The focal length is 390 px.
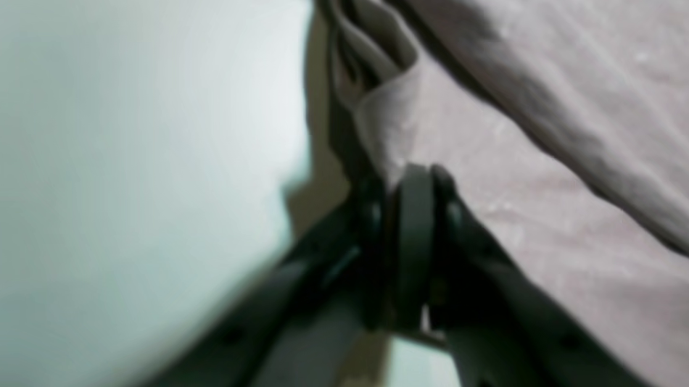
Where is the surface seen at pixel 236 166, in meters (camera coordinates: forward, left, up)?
(0.111, 0.028, 0.007)

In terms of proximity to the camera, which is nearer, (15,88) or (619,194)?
(15,88)

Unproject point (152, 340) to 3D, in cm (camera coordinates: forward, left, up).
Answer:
(10.1, 4.6, -3.6)

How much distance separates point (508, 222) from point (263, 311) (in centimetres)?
9.1

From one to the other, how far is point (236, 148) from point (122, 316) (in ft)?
0.161

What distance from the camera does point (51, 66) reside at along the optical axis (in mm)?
104

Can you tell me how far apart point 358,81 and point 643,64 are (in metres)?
0.141

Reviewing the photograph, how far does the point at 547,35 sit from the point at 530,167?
0.048m

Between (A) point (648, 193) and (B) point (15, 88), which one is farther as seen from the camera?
(A) point (648, 193)

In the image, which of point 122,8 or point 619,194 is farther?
point 619,194

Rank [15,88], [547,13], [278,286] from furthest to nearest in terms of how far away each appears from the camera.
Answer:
[547,13] → [15,88] → [278,286]

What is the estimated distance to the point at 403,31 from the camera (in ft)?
0.372

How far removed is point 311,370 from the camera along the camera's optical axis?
0.077 meters

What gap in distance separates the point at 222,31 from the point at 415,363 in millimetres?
113

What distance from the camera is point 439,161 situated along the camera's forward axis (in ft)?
0.411

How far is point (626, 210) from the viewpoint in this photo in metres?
0.148

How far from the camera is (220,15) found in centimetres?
11.6

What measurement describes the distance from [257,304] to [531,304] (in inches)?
1.95

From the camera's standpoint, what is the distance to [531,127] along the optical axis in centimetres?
13.7

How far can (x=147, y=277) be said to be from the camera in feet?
0.337

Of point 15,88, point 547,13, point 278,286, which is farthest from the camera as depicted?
point 547,13

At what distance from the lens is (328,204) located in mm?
116

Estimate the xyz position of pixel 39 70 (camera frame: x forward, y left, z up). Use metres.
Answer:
(0.103, 0.070, 0.028)
